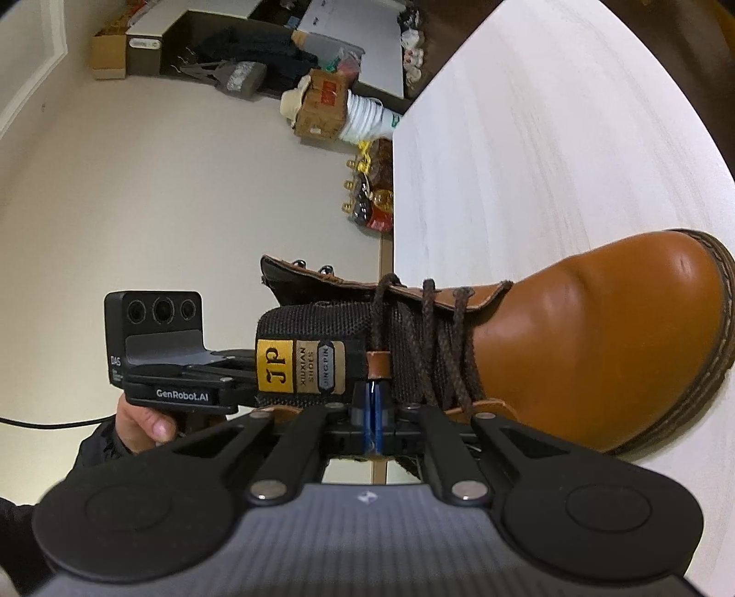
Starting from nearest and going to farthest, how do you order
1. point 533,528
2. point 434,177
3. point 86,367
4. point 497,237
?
point 533,528 → point 497,237 → point 434,177 → point 86,367

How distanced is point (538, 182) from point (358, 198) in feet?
5.558

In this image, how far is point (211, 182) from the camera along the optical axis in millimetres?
1633

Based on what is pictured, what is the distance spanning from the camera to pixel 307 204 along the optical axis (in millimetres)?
1850

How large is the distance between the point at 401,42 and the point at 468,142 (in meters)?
2.644

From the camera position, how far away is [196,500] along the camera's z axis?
0.050 metres

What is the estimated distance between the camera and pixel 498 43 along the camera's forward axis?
0.971ft

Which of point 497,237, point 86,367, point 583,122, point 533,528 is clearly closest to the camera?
point 533,528

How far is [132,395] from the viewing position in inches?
7.24

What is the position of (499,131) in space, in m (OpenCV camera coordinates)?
(0.135, -0.188, 0.298)

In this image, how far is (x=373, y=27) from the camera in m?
2.026

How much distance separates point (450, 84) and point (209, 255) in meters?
1.480

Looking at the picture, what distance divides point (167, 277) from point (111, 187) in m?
0.664

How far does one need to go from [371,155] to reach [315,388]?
184.2 cm

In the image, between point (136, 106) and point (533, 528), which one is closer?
point (533, 528)

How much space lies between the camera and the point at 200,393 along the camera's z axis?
182 millimetres

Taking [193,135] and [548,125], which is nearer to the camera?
[548,125]

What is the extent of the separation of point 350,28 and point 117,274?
2.313 m

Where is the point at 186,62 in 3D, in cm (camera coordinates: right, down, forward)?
(-126.6, -175.4, 164.4)

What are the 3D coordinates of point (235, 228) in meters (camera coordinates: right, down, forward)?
(-0.689, -0.445, 1.647)

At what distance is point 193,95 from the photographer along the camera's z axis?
167.8 centimetres

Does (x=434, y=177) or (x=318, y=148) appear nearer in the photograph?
(x=434, y=177)

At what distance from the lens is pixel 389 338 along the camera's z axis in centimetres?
17.7
